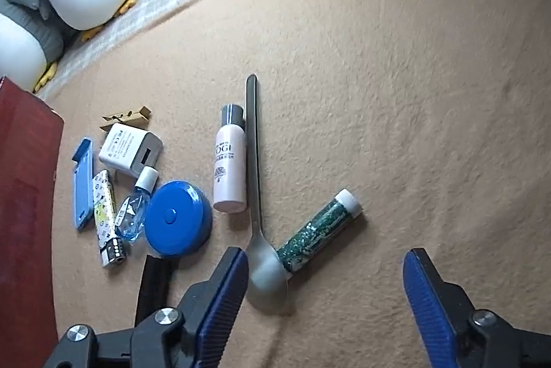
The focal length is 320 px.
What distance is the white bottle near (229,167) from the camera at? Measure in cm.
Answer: 18.8 cm
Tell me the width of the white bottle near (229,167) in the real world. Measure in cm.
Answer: 2.0 cm
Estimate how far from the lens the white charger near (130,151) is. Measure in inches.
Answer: 8.2 in
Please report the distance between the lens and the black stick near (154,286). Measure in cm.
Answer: 17.6 cm
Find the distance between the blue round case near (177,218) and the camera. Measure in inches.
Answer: 7.5 in
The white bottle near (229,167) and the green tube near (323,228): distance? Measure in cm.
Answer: 6.8 cm
